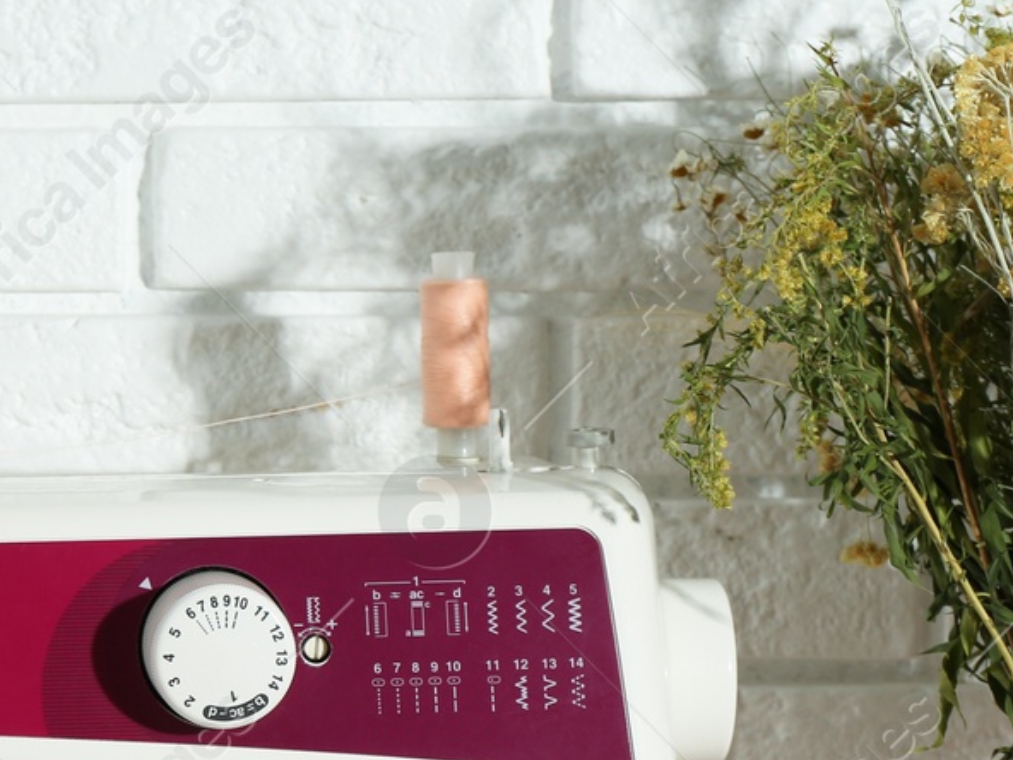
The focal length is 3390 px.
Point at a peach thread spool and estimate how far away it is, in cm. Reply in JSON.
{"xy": [457, 358], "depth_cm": 106.5}
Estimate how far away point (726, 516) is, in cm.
115.2
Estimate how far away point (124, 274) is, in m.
1.151
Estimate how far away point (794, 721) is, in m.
1.162
